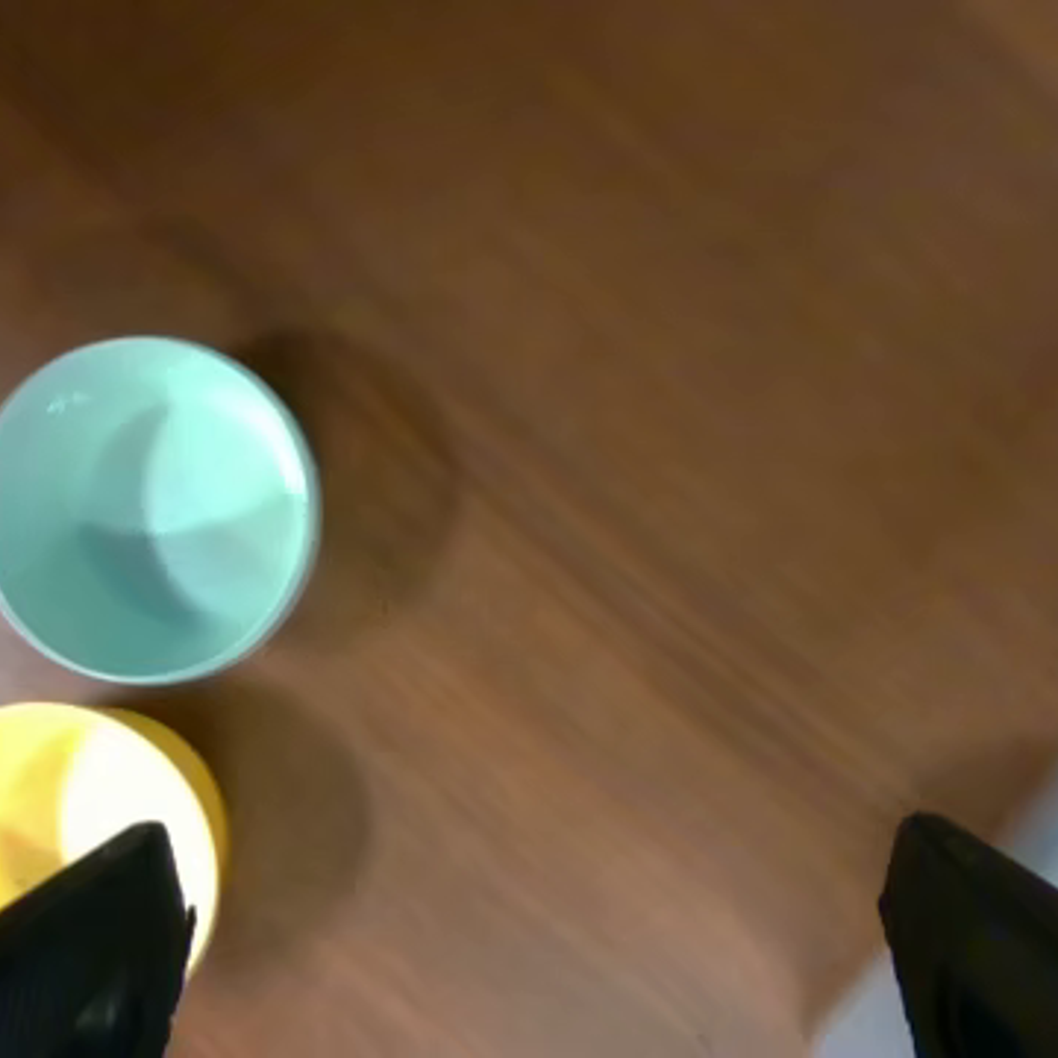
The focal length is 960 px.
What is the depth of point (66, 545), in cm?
36.4
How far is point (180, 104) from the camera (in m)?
0.37
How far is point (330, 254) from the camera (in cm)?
37.4
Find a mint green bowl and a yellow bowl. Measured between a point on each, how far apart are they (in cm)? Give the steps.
Mint green bowl: pixel (142, 483), depth ≈ 37.4 cm
Yellow bowl: pixel (45, 774), depth ≈ 37.4 cm
Difference across the image ≈ 12.1 cm
Depth difference = 37.4 − 37.4 = 0.0 cm
Total distance = √(difference across the image² + depth difference²) = √(12.1² + 0.0²) = 12.1 cm
